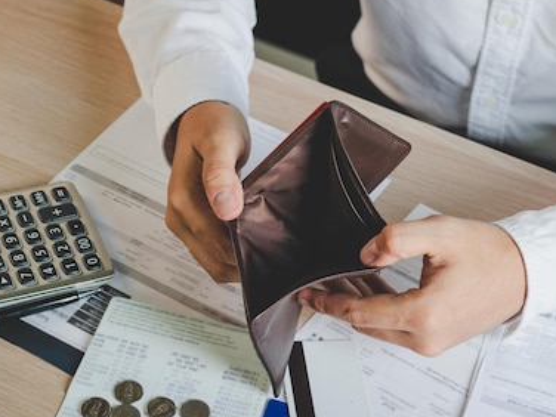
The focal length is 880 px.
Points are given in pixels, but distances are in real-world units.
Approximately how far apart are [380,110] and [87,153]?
0.99 ft

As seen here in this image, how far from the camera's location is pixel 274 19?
1.56 metres

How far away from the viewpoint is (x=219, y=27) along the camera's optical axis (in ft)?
2.95

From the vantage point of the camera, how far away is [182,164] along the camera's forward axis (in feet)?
2.57

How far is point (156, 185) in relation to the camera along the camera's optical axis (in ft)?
2.82

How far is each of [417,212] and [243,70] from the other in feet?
0.77

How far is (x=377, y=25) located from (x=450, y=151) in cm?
30

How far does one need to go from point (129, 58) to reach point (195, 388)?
1.38 ft

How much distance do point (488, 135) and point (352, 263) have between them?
19.3 inches

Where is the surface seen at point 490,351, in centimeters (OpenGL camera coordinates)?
(18, -12, -74)

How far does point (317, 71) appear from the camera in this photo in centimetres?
133

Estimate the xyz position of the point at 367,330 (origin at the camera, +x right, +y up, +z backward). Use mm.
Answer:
(74, -101, -728)

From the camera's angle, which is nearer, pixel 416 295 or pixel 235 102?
pixel 416 295

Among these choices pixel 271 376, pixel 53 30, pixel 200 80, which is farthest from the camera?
pixel 53 30

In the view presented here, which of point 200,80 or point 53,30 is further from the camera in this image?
point 53,30

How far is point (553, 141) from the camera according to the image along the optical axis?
1.09 m

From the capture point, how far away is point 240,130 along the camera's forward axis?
0.79 meters

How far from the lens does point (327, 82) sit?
1.29 meters

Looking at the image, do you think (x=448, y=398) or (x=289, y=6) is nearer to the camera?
(x=448, y=398)

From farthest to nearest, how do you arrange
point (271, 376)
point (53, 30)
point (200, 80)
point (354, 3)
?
point (354, 3) > point (53, 30) > point (200, 80) > point (271, 376)

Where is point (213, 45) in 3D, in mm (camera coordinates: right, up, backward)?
(-64, 164, -882)

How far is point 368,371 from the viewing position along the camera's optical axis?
2.36ft

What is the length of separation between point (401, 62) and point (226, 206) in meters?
0.52
